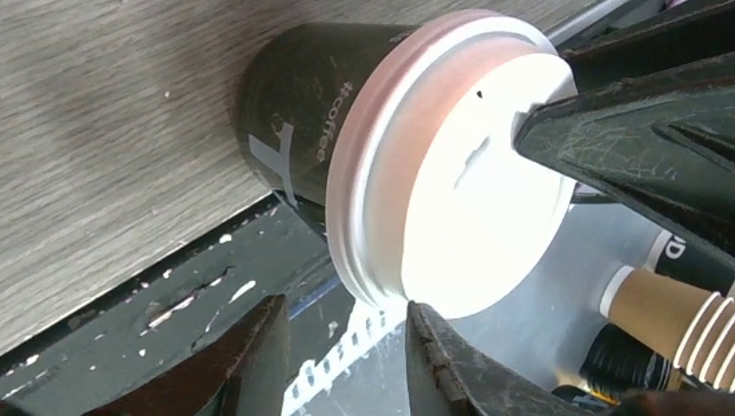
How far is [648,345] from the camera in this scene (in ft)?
1.997

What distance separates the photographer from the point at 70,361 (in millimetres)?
204

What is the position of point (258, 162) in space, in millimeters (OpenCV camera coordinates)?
(-38, -16, 203)

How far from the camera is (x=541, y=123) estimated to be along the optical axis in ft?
0.512

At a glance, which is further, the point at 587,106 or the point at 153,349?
the point at 153,349

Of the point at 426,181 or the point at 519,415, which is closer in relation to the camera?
the point at 519,415

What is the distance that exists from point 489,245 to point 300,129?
6.7cm

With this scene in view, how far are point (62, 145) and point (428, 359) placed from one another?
13.7 cm

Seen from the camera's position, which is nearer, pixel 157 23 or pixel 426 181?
pixel 426 181

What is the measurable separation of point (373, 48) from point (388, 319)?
0.693 feet

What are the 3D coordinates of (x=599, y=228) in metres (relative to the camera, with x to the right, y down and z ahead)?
(0.216, 0.019, 0.541)

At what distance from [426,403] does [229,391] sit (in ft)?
0.124

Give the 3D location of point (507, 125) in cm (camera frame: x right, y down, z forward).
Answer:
(3.7, -2.2, 15.6)

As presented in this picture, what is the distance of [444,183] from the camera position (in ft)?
0.479

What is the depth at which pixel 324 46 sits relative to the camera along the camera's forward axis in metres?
0.184

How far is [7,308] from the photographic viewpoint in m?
0.181

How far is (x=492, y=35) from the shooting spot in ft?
0.497

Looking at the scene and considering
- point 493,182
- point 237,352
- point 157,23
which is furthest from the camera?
point 157,23

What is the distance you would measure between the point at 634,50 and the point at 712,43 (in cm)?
2.1

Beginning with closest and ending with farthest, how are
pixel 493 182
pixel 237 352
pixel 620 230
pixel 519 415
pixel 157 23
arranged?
pixel 519 415, pixel 237 352, pixel 493 182, pixel 157 23, pixel 620 230

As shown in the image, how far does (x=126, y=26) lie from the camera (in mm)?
177

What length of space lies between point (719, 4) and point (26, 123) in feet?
0.663

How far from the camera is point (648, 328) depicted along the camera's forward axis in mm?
599
